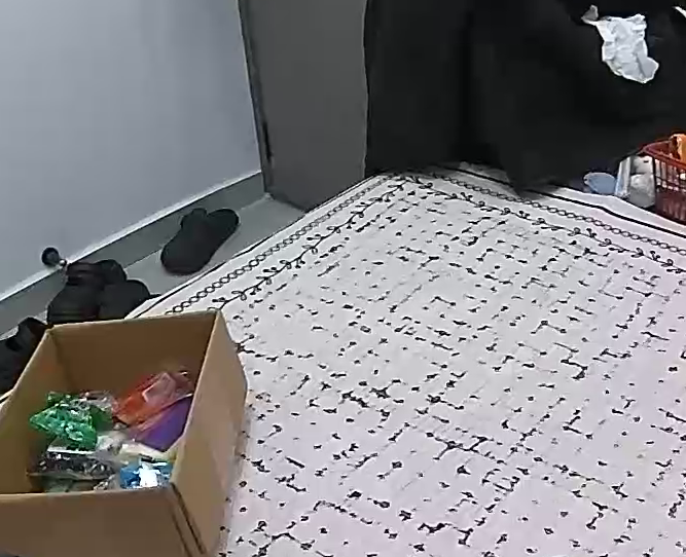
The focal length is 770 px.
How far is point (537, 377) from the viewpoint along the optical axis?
61.9 centimetres

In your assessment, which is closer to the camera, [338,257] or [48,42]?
[338,257]

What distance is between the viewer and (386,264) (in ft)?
2.615

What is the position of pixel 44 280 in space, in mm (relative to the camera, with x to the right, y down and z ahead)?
(-670, -7, 1644)

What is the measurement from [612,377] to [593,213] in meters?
0.291

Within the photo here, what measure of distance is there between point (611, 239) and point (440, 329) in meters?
0.241

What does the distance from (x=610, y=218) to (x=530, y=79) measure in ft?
0.631

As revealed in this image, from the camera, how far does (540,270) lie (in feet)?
2.485

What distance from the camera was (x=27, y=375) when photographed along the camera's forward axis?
550mm

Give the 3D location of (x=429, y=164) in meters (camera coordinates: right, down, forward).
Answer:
(0.109, -0.144, 0.959)

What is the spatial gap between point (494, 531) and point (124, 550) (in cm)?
23.8

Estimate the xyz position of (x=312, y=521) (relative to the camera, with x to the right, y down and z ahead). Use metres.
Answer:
(-0.020, 0.166, 0.509)

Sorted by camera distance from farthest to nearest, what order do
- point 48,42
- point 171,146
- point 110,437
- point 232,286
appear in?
point 171,146 → point 48,42 → point 232,286 → point 110,437

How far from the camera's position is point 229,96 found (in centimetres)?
192.4

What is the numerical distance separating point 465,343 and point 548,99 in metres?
0.386

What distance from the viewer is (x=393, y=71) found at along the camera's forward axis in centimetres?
92.5

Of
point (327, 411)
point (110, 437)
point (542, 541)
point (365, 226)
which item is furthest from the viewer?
point (365, 226)

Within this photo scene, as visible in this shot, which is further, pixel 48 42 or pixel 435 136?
pixel 48 42

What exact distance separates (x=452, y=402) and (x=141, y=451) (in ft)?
0.816

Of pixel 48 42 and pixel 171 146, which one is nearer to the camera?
pixel 48 42

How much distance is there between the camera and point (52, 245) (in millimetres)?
1668

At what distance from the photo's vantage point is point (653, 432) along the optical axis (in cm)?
53.9

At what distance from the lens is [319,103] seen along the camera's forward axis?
1.828 metres
